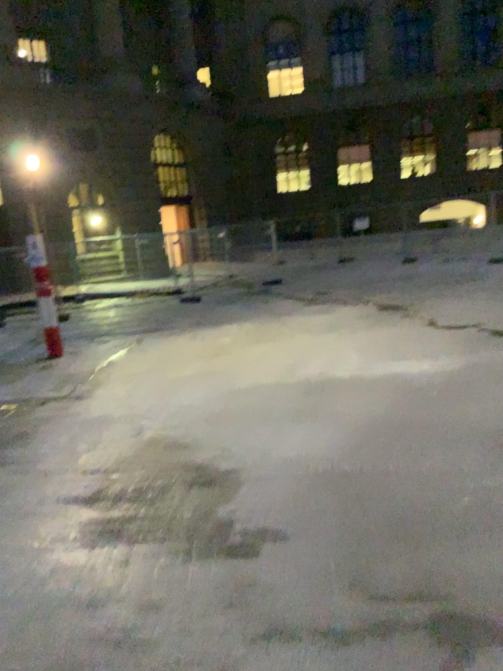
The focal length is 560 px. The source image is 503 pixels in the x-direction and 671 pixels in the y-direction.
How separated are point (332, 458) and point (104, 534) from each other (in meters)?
1.62

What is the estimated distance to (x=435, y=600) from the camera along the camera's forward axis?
239 centimetres

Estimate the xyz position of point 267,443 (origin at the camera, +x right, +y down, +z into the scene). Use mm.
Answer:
(132, 897, 4363)

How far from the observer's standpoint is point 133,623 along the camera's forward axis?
8.02 ft

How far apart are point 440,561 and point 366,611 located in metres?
0.51

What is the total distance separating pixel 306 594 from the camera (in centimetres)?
251

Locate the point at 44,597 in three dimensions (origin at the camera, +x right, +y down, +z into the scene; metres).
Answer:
(-0.99, 1.29, 2.68)

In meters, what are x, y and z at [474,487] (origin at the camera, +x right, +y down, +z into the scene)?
(1.34, 0.95, 3.34)

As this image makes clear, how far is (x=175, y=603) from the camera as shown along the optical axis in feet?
8.41

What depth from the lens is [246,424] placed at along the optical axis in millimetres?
4809

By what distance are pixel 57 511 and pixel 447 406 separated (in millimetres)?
3193

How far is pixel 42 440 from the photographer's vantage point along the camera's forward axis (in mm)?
4863

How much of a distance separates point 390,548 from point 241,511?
930mm

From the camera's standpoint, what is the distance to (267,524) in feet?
10.4

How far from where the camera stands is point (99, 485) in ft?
12.8

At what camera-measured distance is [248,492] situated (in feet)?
11.7
